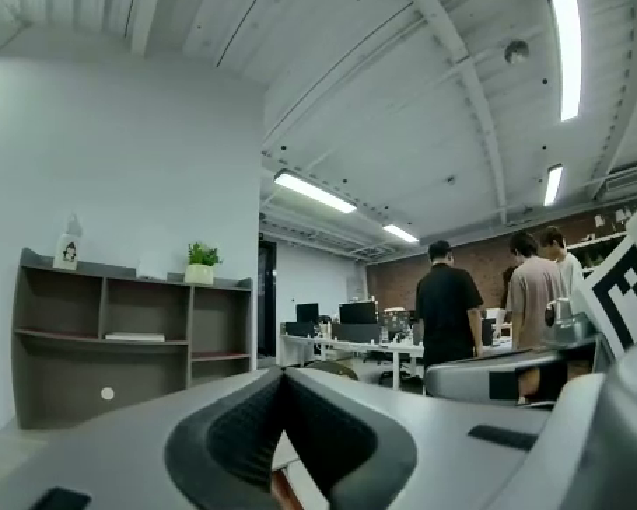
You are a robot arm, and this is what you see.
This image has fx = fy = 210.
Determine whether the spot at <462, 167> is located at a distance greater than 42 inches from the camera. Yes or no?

Yes.

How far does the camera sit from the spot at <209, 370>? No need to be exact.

That's 73 centimetres.

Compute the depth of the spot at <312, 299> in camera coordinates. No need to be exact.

The camera is 464 centimetres from the spot at <312, 299>.

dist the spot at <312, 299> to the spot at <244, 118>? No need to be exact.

Looks like 395 centimetres.

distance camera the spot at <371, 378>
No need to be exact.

It's roughly 334 centimetres from the lens.

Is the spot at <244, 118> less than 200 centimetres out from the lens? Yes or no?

Yes.

